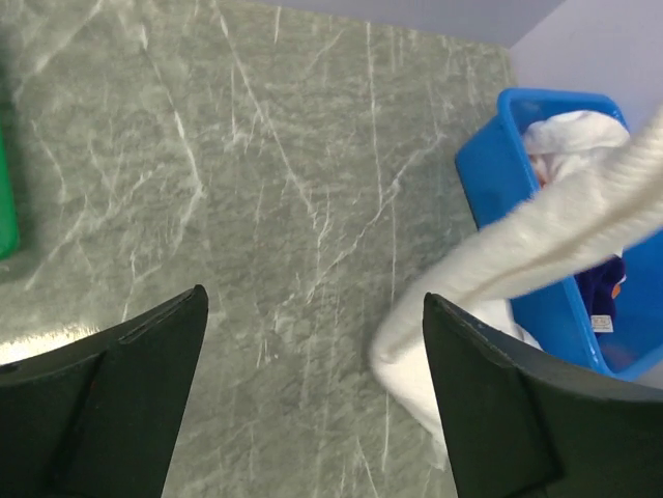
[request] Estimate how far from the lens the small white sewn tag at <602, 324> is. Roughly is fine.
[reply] ~545 millimeters
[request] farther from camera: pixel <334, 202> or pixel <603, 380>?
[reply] pixel <334, 202>
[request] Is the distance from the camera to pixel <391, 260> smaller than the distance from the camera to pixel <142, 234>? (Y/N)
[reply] N
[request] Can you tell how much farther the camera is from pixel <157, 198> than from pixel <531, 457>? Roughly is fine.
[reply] ~338 millimeters
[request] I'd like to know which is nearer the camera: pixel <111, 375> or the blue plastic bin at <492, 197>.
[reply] pixel <111, 375>
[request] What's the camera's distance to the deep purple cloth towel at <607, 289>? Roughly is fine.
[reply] ~563 millimeters
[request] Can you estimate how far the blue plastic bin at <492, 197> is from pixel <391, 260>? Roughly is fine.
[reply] ~180 millimeters
